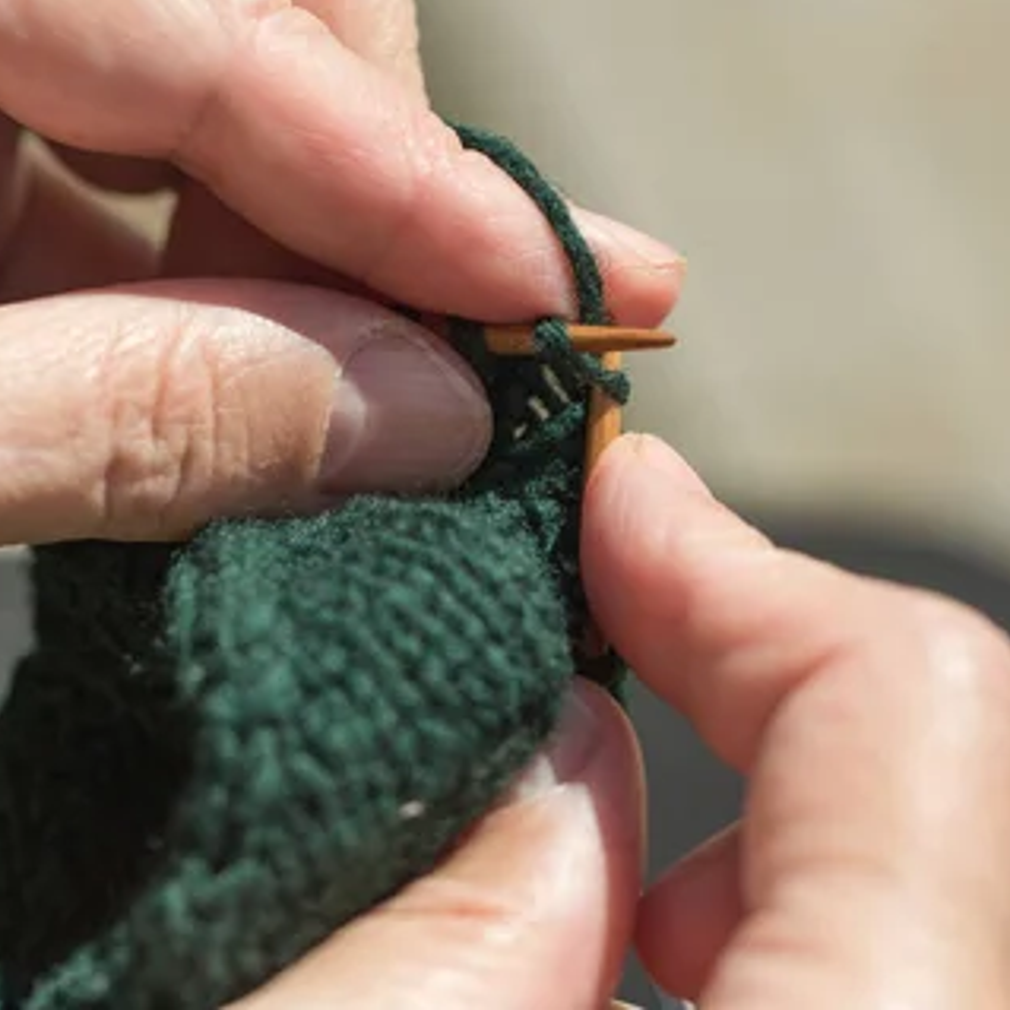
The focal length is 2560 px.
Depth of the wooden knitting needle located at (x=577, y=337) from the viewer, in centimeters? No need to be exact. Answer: 22
